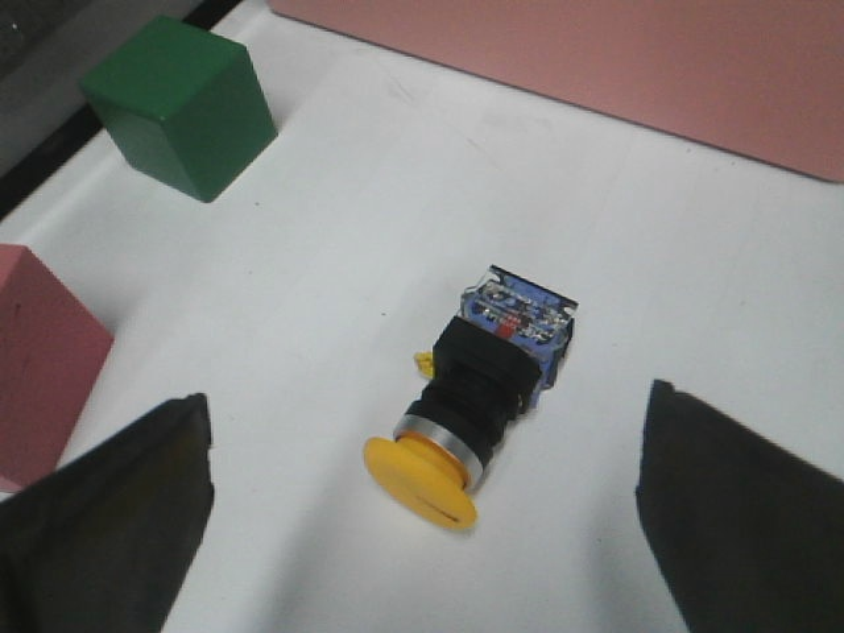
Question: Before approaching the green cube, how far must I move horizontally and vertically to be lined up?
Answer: 86 mm left; 54 mm up.

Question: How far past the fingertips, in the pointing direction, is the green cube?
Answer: 150 mm.

